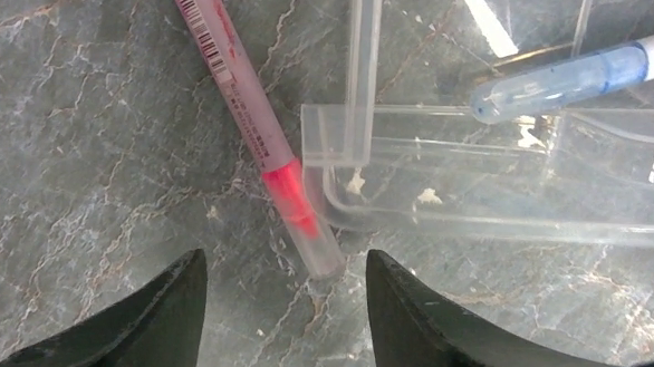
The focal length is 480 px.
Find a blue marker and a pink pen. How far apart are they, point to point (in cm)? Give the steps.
Blue marker: at (529, 94), depth: about 12.6 cm
Pink pen: at (272, 164), depth: about 13.9 cm
Offset in the image plane: about 7.0 cm
Depth offset = 13.9 - 12.6 = 1.3 cm
Total distance = sqrt(offset in the image plane^2 + depth offset^2) = sqrt(7.0^2 + 1.3^2) = 7.1 cm
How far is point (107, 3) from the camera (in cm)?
13.5
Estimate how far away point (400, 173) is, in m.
0.153
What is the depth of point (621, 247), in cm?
16.2
